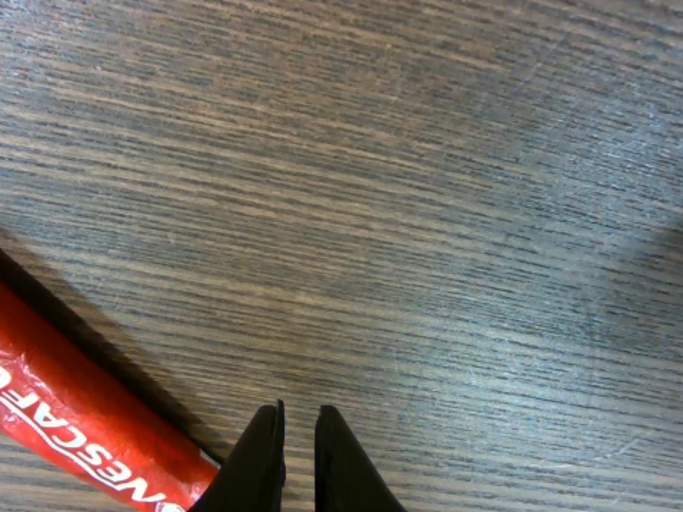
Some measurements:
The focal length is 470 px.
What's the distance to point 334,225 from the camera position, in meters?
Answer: approx. 0.088 meters
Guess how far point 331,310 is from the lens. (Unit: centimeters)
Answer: approx. 9.6 centimeters
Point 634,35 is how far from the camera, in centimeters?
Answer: approx. 7.8 centimeters
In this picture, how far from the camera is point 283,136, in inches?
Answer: approx. 3.1 inches
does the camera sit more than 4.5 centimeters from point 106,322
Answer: yes
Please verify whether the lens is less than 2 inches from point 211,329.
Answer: no
